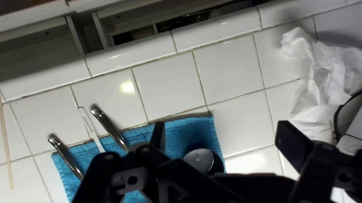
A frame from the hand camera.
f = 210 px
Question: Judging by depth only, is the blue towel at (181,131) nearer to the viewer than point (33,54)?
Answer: yep

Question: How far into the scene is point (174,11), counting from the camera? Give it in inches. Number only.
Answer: 19.6

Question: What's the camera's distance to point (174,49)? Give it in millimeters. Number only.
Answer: 364

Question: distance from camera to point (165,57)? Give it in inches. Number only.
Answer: 14.4

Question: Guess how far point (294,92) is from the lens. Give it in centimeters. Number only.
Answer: 38.7

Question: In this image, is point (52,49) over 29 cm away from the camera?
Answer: yep

